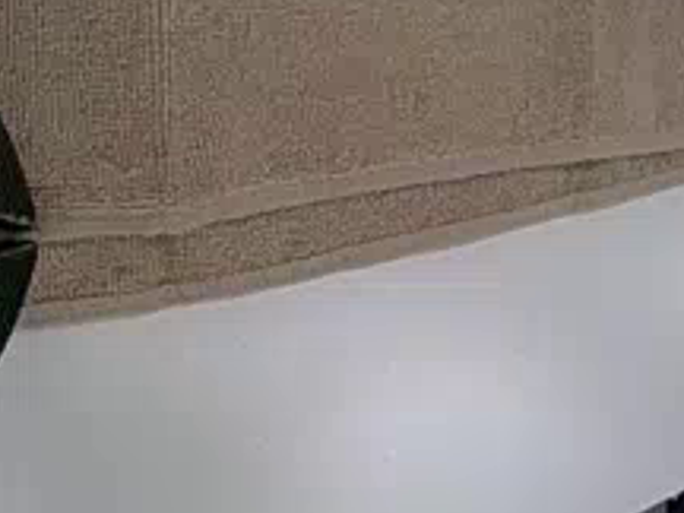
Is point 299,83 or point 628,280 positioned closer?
point 299,83

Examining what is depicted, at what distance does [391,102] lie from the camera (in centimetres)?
26.3

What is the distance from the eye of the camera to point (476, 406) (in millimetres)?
327

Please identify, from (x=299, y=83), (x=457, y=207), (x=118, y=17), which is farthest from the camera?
(x=457, y=207)

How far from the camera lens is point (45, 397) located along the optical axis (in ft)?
0.738

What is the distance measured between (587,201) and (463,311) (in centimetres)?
7.9

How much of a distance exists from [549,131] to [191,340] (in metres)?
0.178

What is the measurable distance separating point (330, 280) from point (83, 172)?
10.9cm

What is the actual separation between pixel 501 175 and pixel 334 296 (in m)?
0.090

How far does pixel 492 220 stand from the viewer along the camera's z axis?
0.302 meters

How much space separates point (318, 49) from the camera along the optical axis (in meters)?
0.243

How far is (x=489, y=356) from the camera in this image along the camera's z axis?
0.327m

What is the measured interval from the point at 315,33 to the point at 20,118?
0.105 meters

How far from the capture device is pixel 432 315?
0.306m

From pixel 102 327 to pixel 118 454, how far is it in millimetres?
47

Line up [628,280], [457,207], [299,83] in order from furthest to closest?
[628,280] → [457,207] → [299,83]

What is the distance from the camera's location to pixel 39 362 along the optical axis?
22.2 cm

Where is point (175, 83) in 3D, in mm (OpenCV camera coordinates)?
(-54, -56, 215)

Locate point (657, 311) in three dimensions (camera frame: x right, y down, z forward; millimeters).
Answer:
(166, 29, 386)

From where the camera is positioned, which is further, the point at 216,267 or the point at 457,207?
the point at 457,207

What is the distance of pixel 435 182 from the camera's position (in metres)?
0.280

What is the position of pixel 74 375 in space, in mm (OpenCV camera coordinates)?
(-92, 41, 229)
